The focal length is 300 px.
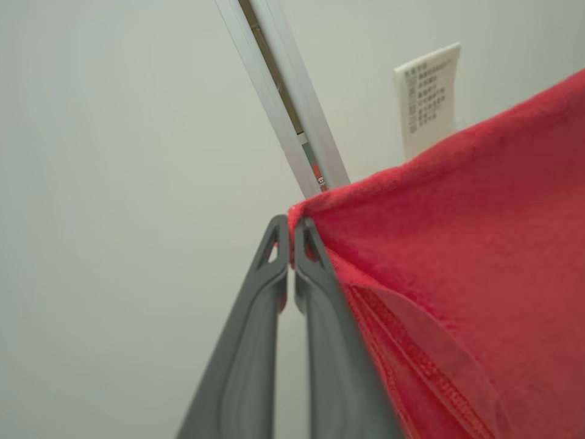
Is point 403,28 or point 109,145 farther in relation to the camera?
point 403,28

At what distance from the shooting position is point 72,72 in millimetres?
347

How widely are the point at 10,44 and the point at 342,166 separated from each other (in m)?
0.47

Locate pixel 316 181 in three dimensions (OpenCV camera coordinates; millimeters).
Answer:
(38, -62, 477)

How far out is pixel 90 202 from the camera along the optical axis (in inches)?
15.00

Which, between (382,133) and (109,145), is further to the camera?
(382,133)

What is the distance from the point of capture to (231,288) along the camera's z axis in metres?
0.46

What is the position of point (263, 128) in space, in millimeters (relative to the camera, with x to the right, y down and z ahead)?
(-43, -136, 435)

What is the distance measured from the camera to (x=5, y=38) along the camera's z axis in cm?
31.5

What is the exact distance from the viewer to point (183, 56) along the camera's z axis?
0.38 meters

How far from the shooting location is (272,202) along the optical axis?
0.46 m

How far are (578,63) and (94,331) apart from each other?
3.356 feet

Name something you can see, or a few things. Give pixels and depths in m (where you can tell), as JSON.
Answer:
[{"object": "silver metal frame post", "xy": [286, 104], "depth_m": 0.448}, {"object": "red fleece garment", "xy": [499, 256]}, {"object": "white printed sheet", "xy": [426, 97]}]

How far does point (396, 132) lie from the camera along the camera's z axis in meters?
0.50

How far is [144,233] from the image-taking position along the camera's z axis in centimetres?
40.9

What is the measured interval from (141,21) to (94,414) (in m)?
0.56

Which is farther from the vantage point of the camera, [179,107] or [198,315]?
[198,315]

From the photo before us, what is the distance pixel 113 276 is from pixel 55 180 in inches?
5.87
